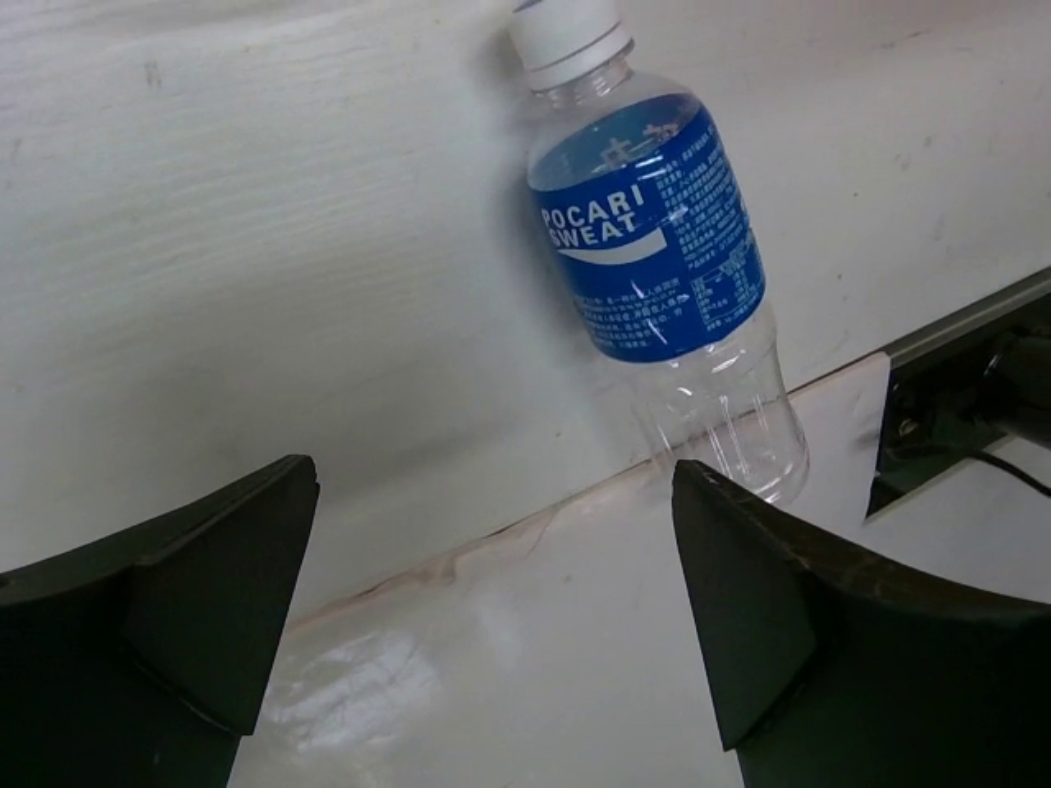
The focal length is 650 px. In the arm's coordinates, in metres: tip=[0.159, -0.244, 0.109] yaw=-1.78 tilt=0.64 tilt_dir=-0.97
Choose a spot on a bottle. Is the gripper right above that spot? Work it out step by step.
Bottle: pixel (665, 279)
Going straight down, the gripper lands at: (375, 346)
Error right in the picture ≈ 0.078 m
Error up in the picture ≈ 0.029 m
Picture right, in the arm's axes = (cos(yaw), sin(yaw)) = (cos(-1.78), sin(-1.78)) = (-0.208, -0.978)
Picture up, in the arm's axes = (-sin(yaw), cos(yaw)) = (0.978, -0.208)
Move = error right * picture right + error up * picture up = 0.078 * (-0.208, -0.978) + 0.029 * (0.978, -0.208) = (0.012, -0.082) m
New position = tip + move = (0.159, -0.244) + (0.012, -0.082) = (0.171, -0.326) m
Distance to move = sqrt(0.012^2 + (-0.082)^2) = 0.083 m
Lined up (within 0.02 m)? 0.083 >= 0.02, so no
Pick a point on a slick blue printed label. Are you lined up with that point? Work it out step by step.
Slick blue printed label: pixel (649, 230)
Going straight down, the gripper lands at: (375, 346)
Error right in the picture ≈ 0.070 m
Error up in the picture ≈ 0.044 m
Picture right, in the arm's axes = (cos(yaw), sin(yaw)) = (cos(-1.78), sin(-1.78)) = (-0.208, -0.978)
Picture up, in the arm's axes = (-sin(yaw), cos(yaw)) = (0.978, -0.208)
Move = error right * picture right + error up * picture up = 0.070 * (-0.208, -0.978) + 0.044 * (0.978, -0.208) = (0.028, -0.078) m
New position = tip + move = (0.159, -0.244) + (0.028, -0.078) = (0.187, -0.322) m
Distance to move = sqrt(0.028^2 + (-0.078)^2) = 0.083 m
Lined up (within 0.02 m)? 0.083 >= 0.02, so no
